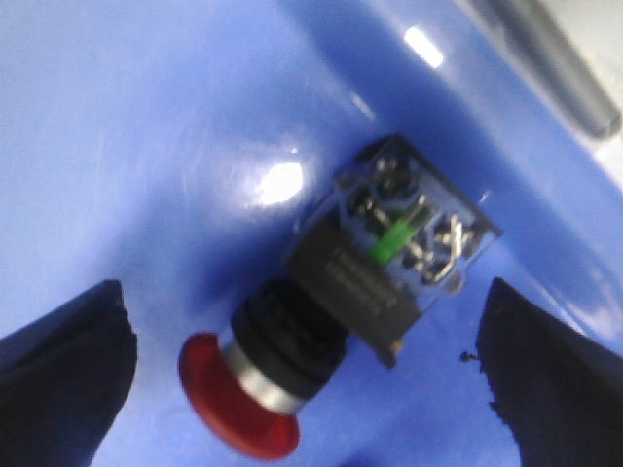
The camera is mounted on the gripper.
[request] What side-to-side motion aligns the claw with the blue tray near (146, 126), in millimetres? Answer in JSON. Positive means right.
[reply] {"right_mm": -42}
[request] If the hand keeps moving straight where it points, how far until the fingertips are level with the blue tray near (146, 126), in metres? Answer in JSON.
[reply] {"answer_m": 0.029}
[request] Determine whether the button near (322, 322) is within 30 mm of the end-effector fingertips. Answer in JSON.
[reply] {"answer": true}
